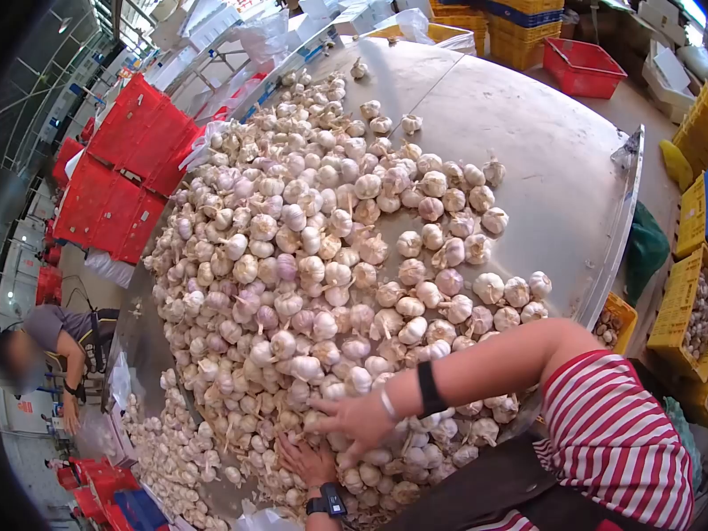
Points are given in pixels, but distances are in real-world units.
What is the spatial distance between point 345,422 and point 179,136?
200.6 cm

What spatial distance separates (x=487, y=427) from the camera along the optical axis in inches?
14.85

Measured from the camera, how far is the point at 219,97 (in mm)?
1854

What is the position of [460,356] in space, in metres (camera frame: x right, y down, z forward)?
(0.116, 0.101, 0.269)

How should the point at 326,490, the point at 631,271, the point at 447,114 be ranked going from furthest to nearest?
the point at 631,271
the point at 447,114
the point at 326,490

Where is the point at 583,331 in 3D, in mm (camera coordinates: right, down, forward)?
(247, 72, 209)

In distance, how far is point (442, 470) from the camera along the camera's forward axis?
38.2 centimetres

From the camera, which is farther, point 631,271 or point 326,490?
point 631,271

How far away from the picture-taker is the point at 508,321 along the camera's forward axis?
420 mm

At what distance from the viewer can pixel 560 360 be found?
0.676ft

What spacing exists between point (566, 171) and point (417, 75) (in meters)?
0.512

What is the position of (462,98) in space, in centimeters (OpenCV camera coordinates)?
(28.1, -44.9, 58.3)

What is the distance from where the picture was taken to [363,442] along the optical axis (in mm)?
285

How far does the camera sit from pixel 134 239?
1.631 metres

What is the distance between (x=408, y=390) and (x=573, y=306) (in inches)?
15.66

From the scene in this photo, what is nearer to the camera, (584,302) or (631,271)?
(584,302)

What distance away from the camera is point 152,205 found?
167.9 cm

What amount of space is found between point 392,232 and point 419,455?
1.496ft

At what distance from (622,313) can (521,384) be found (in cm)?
100.5

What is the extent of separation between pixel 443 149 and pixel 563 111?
1.266 feet

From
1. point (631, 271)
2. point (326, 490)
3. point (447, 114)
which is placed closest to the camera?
point (326, 490)

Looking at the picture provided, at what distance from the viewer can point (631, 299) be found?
2.725ft
